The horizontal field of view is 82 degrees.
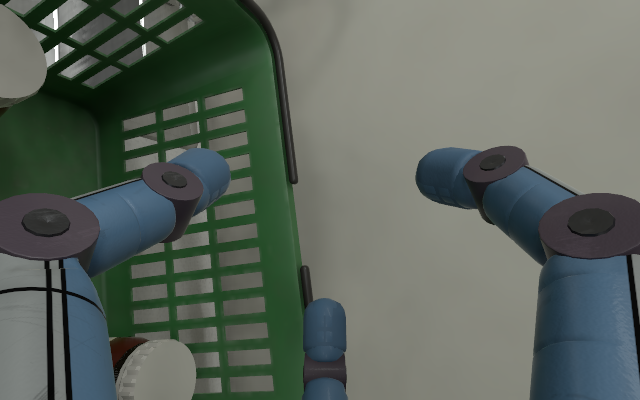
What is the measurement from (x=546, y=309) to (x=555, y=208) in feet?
0.077

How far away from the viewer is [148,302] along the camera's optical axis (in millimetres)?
389

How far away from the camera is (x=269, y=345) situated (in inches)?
13.62

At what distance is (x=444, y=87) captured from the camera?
0.479 m

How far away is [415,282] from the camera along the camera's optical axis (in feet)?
1.551

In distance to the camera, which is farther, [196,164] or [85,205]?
[196,164]

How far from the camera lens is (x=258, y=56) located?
1.252ft

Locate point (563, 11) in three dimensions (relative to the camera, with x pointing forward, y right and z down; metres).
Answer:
(0.433, 0.288, -0.223)

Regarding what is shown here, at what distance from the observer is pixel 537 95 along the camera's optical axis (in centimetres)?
43.6

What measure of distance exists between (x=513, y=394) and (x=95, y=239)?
0.488 meters

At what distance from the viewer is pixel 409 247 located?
48.0 cm

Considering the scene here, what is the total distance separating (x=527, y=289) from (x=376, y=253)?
0.595 feet

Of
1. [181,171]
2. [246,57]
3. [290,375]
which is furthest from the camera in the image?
[246,57]

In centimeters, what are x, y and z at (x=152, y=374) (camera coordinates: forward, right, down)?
(28.9, -13.2, 13.8)

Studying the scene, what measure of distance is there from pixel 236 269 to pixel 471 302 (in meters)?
0.285

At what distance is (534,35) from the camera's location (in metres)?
0.443

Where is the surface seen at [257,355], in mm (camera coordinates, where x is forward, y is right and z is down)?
(555, -95, 236)

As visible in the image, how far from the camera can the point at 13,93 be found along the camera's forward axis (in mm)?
233

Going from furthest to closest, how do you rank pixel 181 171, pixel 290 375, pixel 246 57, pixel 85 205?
pixel 246 57 → pixel 290 375 → pixel 181 171 → pixel 85 205

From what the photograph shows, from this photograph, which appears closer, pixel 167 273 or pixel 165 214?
pixel 165 214

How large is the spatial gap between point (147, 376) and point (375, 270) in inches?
11.79

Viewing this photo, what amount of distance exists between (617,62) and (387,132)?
26.4 centimetres

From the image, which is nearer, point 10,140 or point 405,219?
point 10,140
